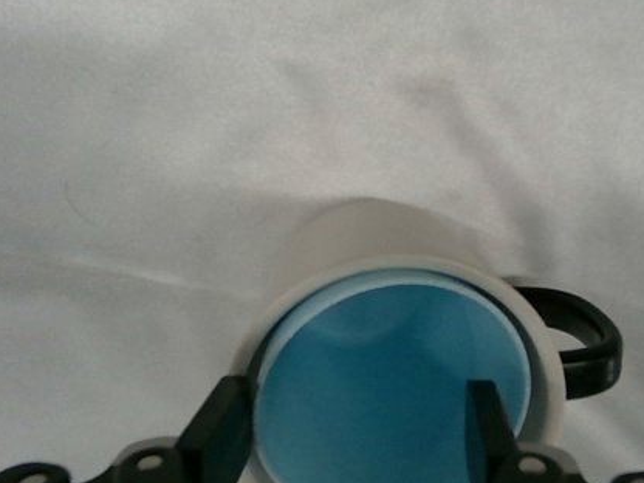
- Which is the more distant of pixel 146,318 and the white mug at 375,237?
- Pixel 146,318
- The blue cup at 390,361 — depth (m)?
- 0.223 metres
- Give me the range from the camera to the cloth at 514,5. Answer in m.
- 0.212 metres
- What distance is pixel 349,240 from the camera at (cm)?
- 19.5 centimetres
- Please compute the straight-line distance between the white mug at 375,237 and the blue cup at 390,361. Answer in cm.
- 5.4 centimetres
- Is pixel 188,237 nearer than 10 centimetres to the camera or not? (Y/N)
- N
